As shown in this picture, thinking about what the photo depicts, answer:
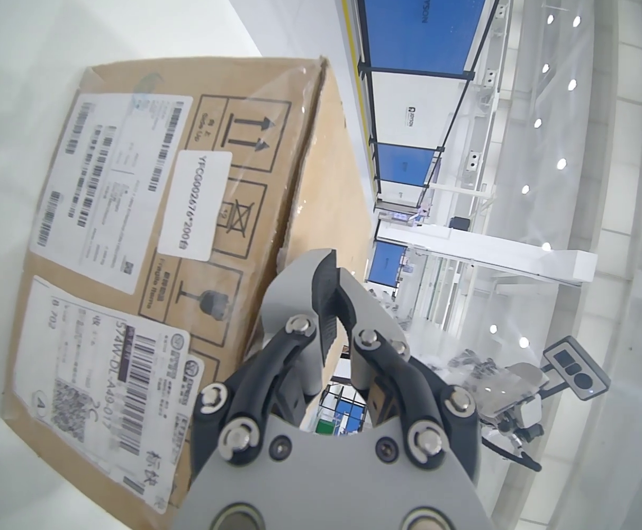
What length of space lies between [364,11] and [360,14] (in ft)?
0.161

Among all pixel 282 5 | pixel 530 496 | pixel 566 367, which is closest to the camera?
pixel 566 367

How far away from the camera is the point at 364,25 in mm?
2129

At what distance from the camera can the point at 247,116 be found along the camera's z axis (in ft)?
0.374

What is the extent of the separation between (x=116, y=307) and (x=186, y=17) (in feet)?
0.790

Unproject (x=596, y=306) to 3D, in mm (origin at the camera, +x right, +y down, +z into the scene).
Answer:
(3734, 557, 3019)

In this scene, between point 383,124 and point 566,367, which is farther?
point 383,124

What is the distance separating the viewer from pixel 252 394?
2.69 inches

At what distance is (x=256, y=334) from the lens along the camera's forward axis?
106mm

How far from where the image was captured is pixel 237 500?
1.93 inches

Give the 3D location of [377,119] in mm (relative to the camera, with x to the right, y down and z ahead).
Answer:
(728, -1895, 3271)

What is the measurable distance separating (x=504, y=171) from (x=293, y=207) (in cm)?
591.6

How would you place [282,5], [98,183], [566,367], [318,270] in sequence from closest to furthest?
[318,270], [98,183], [566,367], [282,5]

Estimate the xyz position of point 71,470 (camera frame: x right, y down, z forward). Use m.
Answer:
(-0.135, 0.110, 0.124)

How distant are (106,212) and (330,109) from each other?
0.123m

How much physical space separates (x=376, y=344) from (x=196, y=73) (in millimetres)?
150

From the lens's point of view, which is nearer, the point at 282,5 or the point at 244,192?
the point at 244,192

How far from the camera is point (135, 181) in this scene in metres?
0.124

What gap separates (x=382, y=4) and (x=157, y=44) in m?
2.636

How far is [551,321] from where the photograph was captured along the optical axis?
3.531 meters

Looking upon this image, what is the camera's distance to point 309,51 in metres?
1.614

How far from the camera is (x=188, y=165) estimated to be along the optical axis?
0.117m

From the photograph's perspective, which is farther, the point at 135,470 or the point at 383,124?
the point at 383,124
